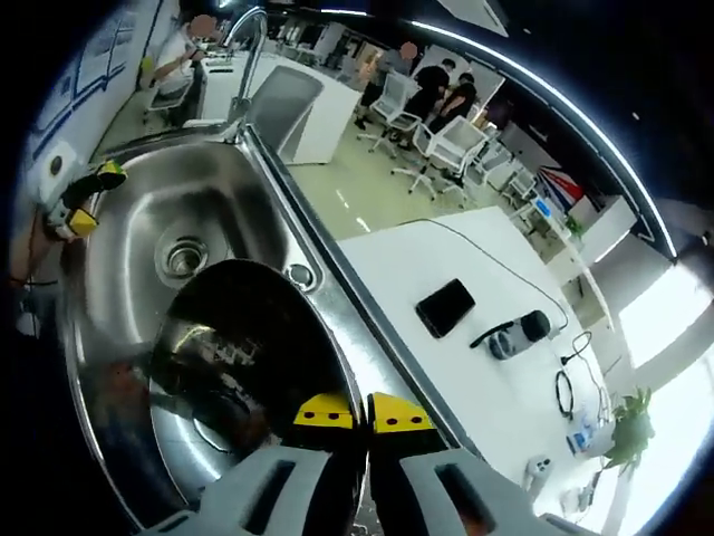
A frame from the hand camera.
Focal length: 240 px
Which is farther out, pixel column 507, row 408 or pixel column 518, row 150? Pixel column 518, row 150.
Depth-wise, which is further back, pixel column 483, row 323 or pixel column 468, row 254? Pixel column 468, row 254.
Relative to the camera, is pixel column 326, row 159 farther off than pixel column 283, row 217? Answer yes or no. Yes.
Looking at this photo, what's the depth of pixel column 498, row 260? Around 69.2 centimetres.
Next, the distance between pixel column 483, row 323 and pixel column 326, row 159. Around 197.7 centimetres.
